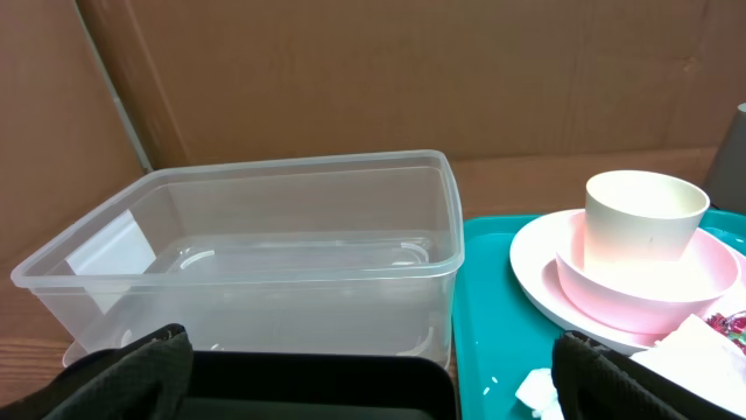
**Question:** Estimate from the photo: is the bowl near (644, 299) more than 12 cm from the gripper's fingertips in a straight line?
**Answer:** yes

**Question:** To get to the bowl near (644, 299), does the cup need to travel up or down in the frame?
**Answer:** down

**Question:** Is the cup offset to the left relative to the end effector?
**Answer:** no

